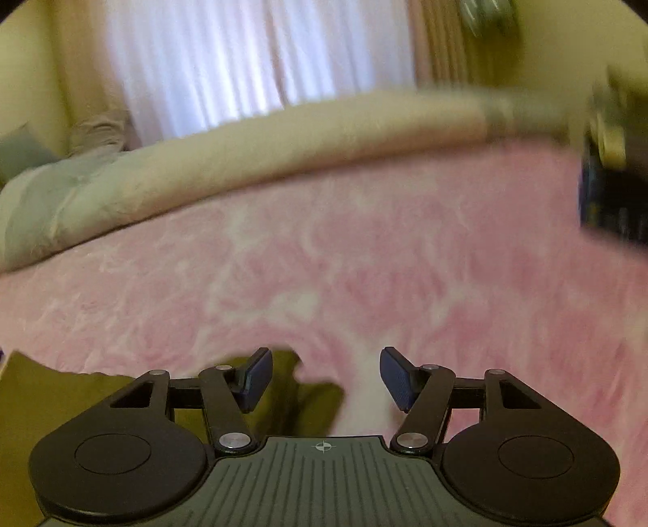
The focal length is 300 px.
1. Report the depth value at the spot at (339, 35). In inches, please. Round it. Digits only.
51
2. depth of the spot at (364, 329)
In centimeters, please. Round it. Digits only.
25
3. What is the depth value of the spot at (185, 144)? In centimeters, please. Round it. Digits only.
70
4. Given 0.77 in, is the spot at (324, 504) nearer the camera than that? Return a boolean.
false
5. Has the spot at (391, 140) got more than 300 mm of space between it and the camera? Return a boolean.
true
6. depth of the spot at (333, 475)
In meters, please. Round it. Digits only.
0.05
